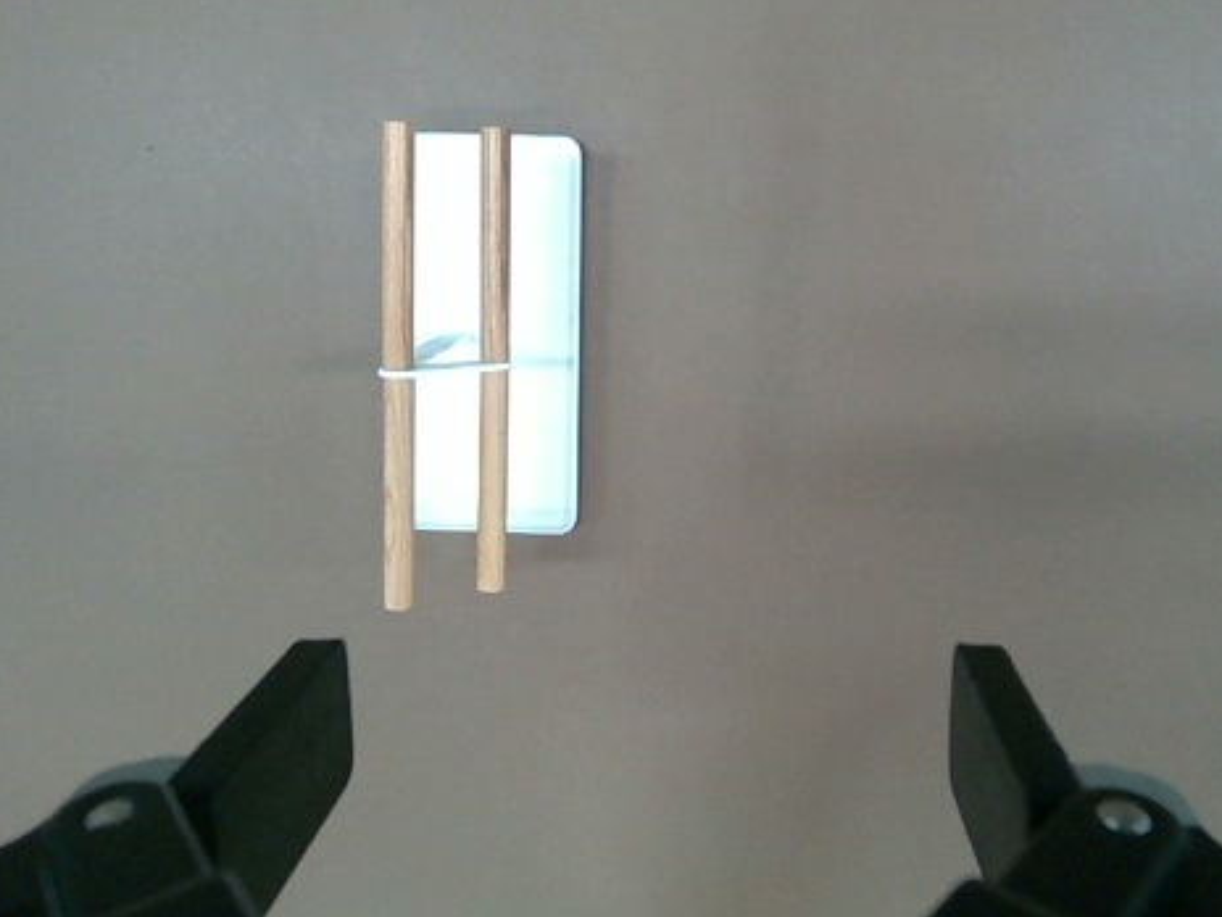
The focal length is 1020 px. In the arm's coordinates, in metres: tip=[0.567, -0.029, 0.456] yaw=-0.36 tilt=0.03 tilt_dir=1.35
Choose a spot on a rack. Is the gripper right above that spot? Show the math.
Rack: pixel (485, 362)
Going straight down, the gripper lands at: (702, 377)
Gap right in the picture: about -0.108 m
Gap up in the picture: about 0.022 m
Picture right, in the arm's axes = (cos(yaw), sin(yaw)) = (cos(-0.36), sin(-0.36)) = (0.936, -0.352)
Picture up, in the arm's axes = (-sin(yaw), cos(yaw)) = (0.352, 0.936)
Move = gap right * picture right + gap up * picture up = -0.108 * (0.936, -0.352) + 0.022 * (0.352, 0.936) = (-0.093, 0.059) m
Goal = tip + move = (0.567, -0.029) + (-0.093, 0.059) = (0.474, 0.030) m
Length of the move = sqrt((-0.093)^2 + 0.059^2) = 0.110 m
Lined up (within 0.02 m)? 0.110 >= 0.02, so no
